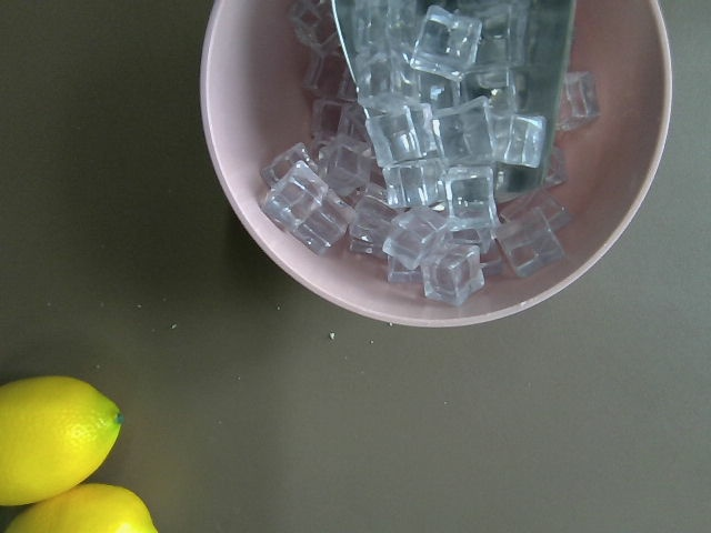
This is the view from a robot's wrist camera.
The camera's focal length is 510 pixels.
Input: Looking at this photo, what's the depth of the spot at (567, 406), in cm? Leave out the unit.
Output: 33.0
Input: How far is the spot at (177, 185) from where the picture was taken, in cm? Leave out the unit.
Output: 31.4
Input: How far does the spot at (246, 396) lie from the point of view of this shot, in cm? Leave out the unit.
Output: 32.6
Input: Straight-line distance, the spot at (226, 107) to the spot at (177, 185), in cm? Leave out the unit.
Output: 10.2
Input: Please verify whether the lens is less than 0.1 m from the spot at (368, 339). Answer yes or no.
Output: no
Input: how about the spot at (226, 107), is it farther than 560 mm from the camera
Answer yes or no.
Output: no
